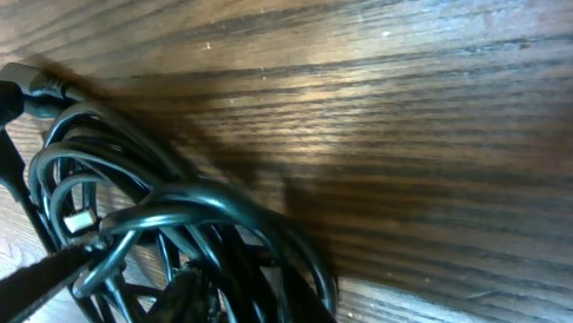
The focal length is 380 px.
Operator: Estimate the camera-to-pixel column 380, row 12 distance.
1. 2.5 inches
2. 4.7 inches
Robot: 1. 2.5 inches
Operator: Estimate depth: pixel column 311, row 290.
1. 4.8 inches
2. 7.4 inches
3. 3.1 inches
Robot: 3. 3.1 inches
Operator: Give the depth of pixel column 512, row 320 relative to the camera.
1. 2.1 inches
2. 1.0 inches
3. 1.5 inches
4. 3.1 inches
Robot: 4. 3.1 inches
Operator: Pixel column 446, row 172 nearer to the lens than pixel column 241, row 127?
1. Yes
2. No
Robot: 1. Yes
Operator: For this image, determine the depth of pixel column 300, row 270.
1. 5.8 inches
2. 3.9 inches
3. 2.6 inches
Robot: 2. 3.9 inches
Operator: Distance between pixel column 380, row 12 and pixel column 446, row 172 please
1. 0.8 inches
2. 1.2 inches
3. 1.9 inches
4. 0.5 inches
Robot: 2. 1.2 inches
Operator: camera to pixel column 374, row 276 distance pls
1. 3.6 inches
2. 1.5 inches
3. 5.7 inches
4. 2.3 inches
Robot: 1. 3.6 inches
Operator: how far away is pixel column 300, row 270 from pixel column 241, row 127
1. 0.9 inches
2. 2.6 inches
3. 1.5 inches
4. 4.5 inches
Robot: 3. 1.5 inches
